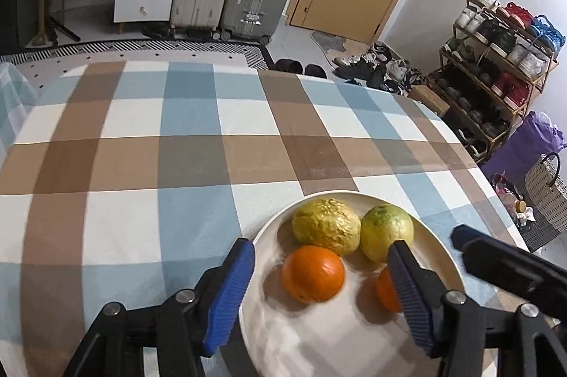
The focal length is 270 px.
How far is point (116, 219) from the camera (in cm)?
15.8
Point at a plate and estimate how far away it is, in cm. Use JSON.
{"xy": [343, 361], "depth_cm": 15.4}
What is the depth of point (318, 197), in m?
0.216
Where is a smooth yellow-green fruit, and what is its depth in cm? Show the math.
Location: (387, 224)
Edge pixels: (360, 248), (409, 215)
Span in the image = sqrt((409 - 360)**2 + (248 - 215)**2) = 59 px
Actual span ~ 4.7 cm
Distance = focal length * actual span / span in the image = 270 * 4.7 / 59 = 21.5 cm
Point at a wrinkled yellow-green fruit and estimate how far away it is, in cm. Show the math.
Location: (323, 222)
Edge pixels: (294, 214), (360, 234)
Span in the image = sqrt((360 - 294)**2 + (234 - 214)**2) = 69 px
Actual span ~ 4.9 cm
Distance = focal length * actual span / span in the image = 270 * 4.9 / 69 = 19.2 cm
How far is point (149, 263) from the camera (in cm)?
15.2
